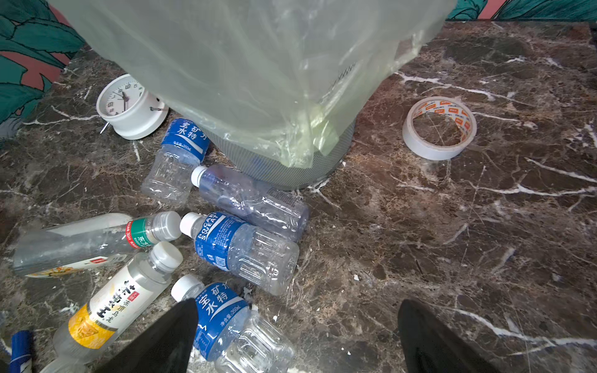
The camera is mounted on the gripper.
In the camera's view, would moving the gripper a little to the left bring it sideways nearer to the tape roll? no
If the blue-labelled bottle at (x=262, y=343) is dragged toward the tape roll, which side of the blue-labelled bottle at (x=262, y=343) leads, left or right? right
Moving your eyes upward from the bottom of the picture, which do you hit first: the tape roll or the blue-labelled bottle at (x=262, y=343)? the blue-labelled bottle
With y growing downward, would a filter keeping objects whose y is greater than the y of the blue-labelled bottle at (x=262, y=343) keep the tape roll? no
